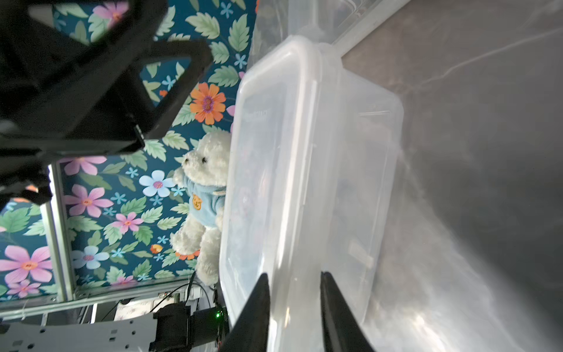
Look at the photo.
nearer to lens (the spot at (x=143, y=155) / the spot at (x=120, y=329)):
the spot at (x=120, y=329)
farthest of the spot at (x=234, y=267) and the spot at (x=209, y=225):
the spot at (x=209, y=225)
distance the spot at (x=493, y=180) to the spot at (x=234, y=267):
18.8 centimeters
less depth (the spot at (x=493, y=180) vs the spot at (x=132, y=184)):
the spot at (x=493, y=180)
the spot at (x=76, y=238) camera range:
55.1 centimeters
